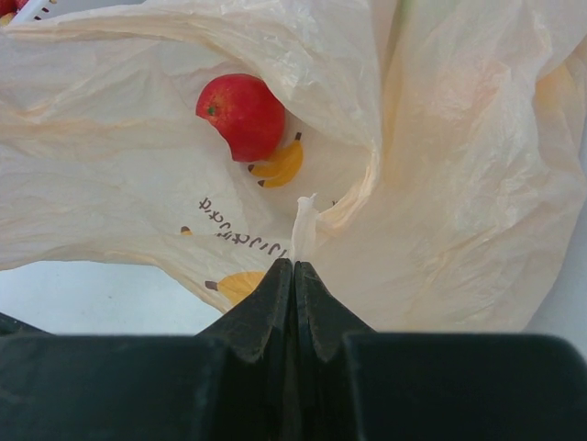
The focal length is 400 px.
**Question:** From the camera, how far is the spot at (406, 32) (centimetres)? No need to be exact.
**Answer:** 31 centimetres

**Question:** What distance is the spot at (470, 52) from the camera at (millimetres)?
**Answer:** 282 millimetres

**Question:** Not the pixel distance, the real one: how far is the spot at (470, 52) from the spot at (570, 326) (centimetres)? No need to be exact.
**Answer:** 20 centimetres

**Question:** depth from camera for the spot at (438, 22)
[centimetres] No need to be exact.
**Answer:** 30 centimetres

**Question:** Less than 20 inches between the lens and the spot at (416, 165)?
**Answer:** yes

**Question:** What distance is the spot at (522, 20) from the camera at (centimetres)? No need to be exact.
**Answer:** 27 centimetres

